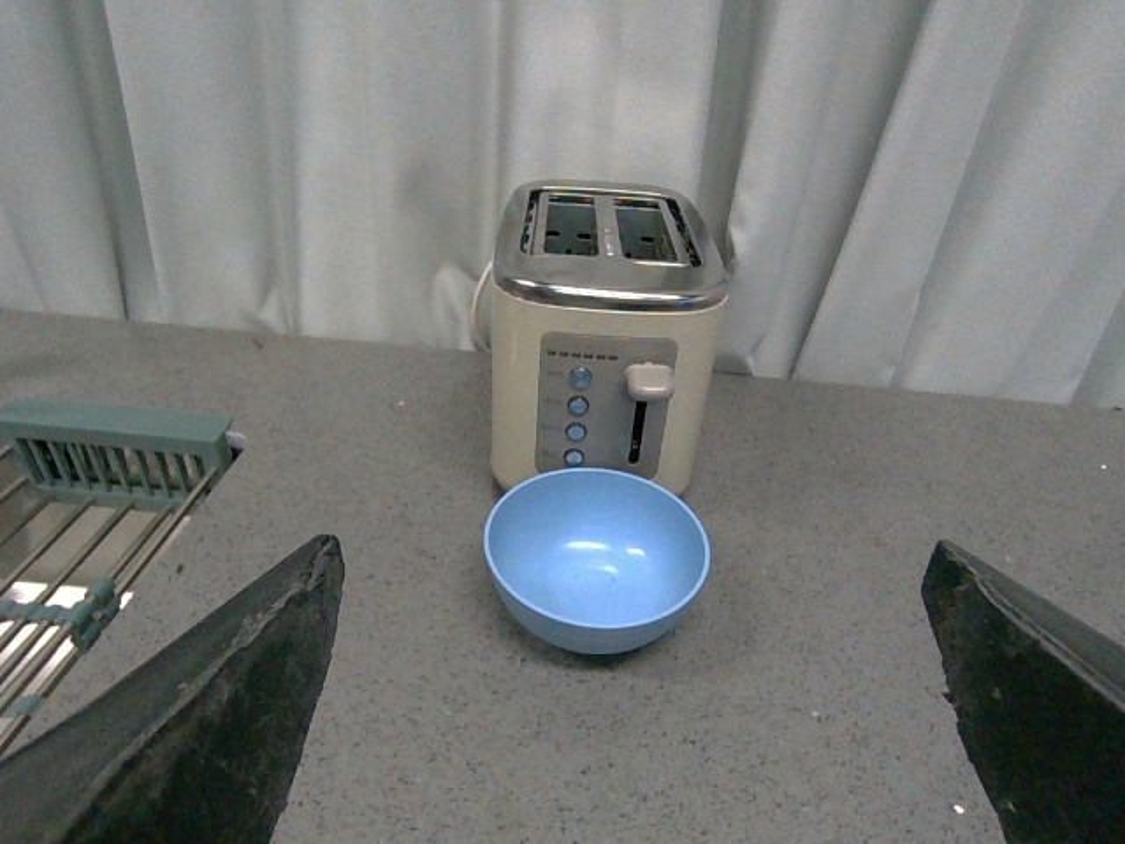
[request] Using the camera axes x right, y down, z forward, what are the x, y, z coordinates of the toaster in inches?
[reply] [1.1, -3.5, 16.6]
